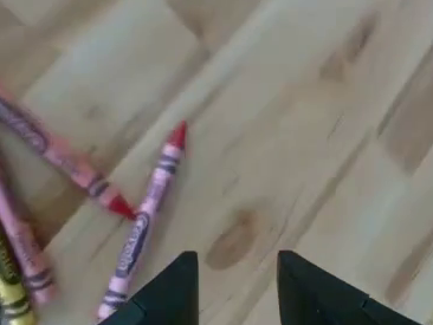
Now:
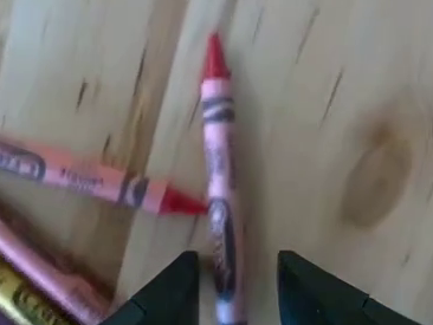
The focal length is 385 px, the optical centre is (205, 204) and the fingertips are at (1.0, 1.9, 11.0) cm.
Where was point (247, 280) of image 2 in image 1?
[138, 270]
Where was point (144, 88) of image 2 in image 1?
[132, 129]
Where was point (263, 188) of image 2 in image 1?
[171, 220]
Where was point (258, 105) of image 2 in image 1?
[189, 173]
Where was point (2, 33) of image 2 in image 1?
[62, 49]
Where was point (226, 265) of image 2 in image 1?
[131, 255]
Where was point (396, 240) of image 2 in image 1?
[229, 284]
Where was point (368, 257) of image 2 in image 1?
[210, 288]
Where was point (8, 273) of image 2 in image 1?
out of view
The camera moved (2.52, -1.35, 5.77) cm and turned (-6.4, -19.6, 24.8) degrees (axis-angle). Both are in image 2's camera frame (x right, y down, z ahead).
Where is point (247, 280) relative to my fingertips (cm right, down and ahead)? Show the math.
In image 1: (138, 270)
Lens distortion: small
With the camera's turn undone = (138, 270) rotated by (6.4, 19.6, -24.8) degrees = (292, 221)
Disparity in y = 221 - 280 = -59 px
Pixels from centre = 221 - 204 = 17 px
Depth = (focal length * move down - pixels from centre * move ahead) / disparity = (385 * (-1.35) - 17 * 5.77) / (-59) = (-519.75 - 98.09) / (-59) = -617.84 / (-59) = 10.5 cm
Right of the camera = (x - centre x) * depth / focal length = (247 - 205) * 10.5 / 385 = 1.1 cm
Down from the camera = (y - centre y) * depth / focal length = (280 - 204) * 10.5 / 385 = 2.1 cm
Offset = (right, down, depth) - fingertips = (1.1, 2.1, 10.5) - (1.0, 1.9, 11.0) = (0.1, 0.2, -0.5) cm
Between the fingers? yes
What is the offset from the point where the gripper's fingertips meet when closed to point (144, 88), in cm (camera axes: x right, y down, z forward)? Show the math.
In image 1: (132, 129)
Lens distortion: small
With the camera's turn undone = (132, 129) rotated by (6.4, 19.6, -24.8) degrees = (227, 96)
Disparity in x = 227 - 144 = 83 px
Pixels from centre = 227 - 205 = 22 px
Depth = (focal length * move right - pixels from centre * move ahead) / disparity = (385 * 2.52 - 22 * 5.77) / 83 = (970.2 - 126.94) / 83 = 843.26 / 83 = 10.2 cm
Right of the camera = (x - centre x) * depth / focal length = (144 - 205) * 10.2 / 385 = -1.6 cm
Down from the camera = (y - centre y) * depth / focal length = (88 - 204) * 10.2 / 385 = -3.1 cm
Offset = (right, down, depth) - fingertips = (-1.6, -3.1, 10.2) - (1.0, 1.9, 11.0) = (-2.6, -5.0, -0.8) cm
Between the fingers? no
